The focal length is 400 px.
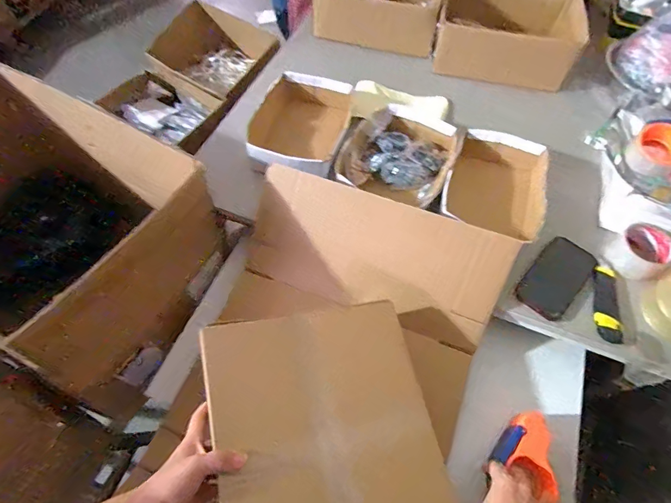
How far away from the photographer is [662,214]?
678 millimetres

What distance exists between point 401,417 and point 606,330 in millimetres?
377

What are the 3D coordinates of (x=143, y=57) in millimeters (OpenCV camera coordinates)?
(-563, -571, 1168)

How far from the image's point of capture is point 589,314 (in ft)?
2.191

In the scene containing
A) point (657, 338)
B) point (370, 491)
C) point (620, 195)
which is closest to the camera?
point (370, 491)

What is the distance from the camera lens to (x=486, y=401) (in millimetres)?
647

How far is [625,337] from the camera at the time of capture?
647 mm

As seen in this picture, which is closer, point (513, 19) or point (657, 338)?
point (657, 338)

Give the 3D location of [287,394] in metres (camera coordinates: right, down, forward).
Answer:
(-0.063, 0.188, 0.523)

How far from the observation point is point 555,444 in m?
0.651

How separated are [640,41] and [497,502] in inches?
41.02

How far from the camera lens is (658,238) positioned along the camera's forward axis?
69.1 cm

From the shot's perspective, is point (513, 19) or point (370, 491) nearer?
point (370, 491)

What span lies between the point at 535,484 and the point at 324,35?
3.473 feet

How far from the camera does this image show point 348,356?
0.566 meters

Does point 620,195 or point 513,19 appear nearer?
point 620,195

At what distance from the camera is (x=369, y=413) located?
0.557 metres

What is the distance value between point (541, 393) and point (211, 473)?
1.799 feet

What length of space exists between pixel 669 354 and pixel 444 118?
24.12 inches

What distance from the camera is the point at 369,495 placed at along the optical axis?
513mm

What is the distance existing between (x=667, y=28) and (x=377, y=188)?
77.2 centimetres

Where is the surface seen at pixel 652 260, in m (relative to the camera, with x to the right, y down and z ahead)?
(0.557, 0.016, 0.699)

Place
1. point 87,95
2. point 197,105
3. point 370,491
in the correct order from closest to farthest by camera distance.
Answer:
point 370,491 → point 87,95 → point 197,105
